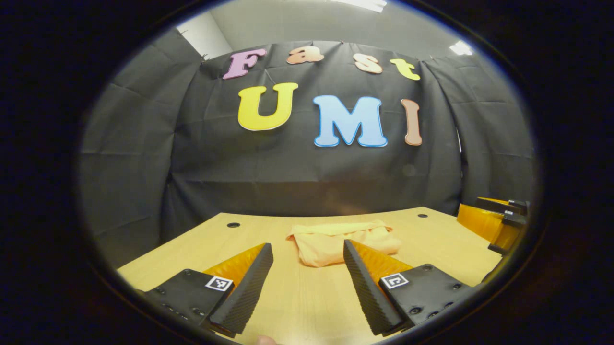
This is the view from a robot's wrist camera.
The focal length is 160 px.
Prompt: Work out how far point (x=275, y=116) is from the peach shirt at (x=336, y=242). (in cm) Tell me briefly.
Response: Straight-line distance, point (x=275, y=116) to the peach shirt at (x=336, y=242): 72.9 cm.

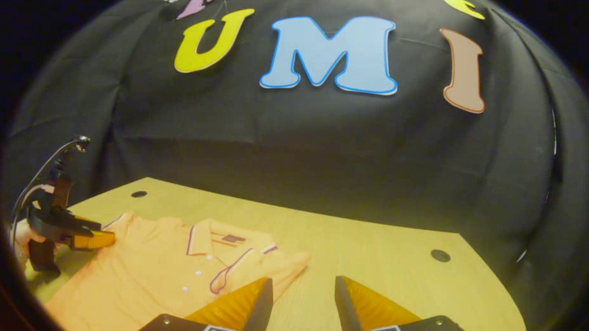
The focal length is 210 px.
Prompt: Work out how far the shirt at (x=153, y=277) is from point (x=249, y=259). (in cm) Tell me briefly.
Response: Straight-line distance, the shirt at (x=153, y=277) to point (x=249, y=259): 16.5 cm.

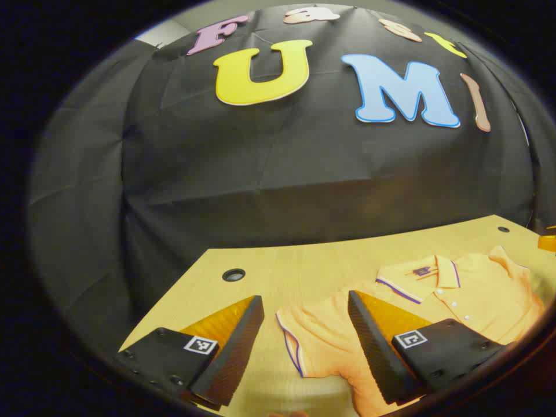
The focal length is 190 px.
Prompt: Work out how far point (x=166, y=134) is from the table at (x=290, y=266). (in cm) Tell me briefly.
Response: Straight-line distance, point (x=166, y=134) to the table at (x=290, y=266): 66.3 cm.

